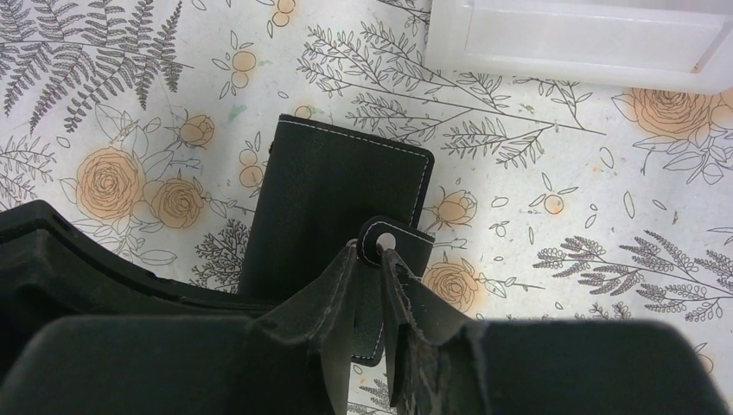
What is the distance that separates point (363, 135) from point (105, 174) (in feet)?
0.472

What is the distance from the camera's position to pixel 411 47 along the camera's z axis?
0.187 metres

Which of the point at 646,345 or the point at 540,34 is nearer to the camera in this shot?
the point at 646,345

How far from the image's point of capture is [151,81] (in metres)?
0.199

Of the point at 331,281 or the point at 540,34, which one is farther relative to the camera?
the point at 540,34

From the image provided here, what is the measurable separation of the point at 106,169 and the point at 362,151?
0.142 metres

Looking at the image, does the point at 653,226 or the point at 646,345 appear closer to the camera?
the point at 646,345

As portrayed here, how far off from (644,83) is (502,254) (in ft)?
0.301

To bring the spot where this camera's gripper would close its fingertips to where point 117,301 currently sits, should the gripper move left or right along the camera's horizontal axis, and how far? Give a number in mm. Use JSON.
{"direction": "left", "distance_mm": 61}

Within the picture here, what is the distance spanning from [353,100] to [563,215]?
117 mm

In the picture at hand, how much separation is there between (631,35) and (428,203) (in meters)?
0.104

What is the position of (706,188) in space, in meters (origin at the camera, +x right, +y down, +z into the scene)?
(0.157, -0.011, 0.173)

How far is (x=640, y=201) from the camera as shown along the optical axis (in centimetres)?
17.5

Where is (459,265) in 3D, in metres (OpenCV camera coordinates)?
(0.043, 0.026, 0.182)

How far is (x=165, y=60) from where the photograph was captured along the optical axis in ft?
0.651

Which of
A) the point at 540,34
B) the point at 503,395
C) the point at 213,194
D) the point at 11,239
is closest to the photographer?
the point at 503,395

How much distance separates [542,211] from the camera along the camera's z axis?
179mm

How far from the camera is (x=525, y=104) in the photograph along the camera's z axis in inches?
7.14

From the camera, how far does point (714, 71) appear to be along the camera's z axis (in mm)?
140

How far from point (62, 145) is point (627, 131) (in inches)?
11.51

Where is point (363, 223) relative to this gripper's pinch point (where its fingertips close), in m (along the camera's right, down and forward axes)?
(-0.002, -0.013, 0.021)

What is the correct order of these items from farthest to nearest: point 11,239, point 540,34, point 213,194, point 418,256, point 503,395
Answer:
point 213,194
point 418,256
point 540,34
point 11,239
point 503,395

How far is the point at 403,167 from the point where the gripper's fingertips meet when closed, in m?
0.046

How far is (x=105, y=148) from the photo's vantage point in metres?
0.200

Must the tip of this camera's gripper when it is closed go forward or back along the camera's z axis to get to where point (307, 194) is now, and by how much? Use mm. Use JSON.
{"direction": "forward", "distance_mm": 23}

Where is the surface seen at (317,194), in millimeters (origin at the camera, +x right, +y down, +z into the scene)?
(-24, -8, 172)

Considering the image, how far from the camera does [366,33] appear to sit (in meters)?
0.189
